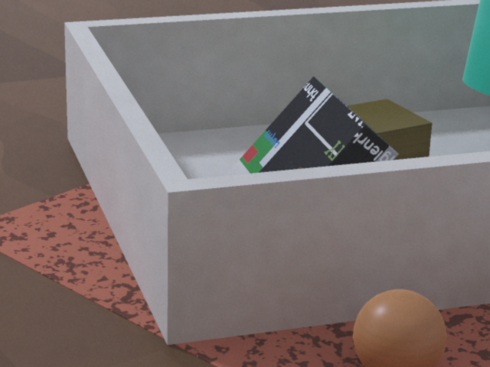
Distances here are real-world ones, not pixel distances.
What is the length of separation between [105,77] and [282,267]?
168mm

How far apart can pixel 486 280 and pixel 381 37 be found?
10.08 inches

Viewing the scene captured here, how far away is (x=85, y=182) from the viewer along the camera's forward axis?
29.55 inches

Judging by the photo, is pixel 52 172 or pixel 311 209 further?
pixel 52 172

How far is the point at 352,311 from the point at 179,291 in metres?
0.086

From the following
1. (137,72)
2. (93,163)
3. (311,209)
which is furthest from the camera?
(137,72)

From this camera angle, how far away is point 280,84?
827 mm

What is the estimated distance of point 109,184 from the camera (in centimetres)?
68.5

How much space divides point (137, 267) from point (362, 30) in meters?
0.271

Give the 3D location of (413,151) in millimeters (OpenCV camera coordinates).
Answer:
(98, -18, 751)

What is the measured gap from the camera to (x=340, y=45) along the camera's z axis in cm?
82.8

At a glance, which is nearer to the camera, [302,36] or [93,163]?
[93,163]

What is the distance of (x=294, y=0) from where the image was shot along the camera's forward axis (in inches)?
44.26

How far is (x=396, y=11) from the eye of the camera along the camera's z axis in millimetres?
831

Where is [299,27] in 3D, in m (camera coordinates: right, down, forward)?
(0.034, -0.098, 0.815)

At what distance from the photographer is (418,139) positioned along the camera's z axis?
74.9 centimetres

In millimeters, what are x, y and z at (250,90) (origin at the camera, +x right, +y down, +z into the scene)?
(4, -59, 822)

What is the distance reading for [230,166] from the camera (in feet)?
2.524

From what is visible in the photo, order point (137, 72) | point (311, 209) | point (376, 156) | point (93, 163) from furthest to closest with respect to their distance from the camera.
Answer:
1. point (137, 72)
2. point (93, 163)
3. point (376, 156)
4. point (311, 209)

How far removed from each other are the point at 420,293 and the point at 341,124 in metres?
0.096

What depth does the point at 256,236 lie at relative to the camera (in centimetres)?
57.6

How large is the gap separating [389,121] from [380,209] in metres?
0.169
